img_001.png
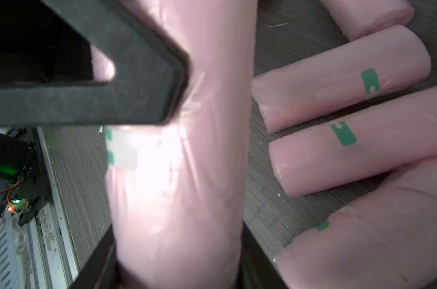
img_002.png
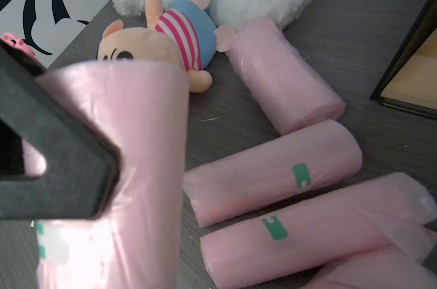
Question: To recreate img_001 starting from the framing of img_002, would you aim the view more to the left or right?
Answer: Left.

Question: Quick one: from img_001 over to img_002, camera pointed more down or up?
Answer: Up.

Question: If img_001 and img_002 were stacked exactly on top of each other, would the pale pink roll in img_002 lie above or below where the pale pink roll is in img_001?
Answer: Below.

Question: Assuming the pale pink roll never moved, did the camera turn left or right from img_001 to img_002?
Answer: Right.

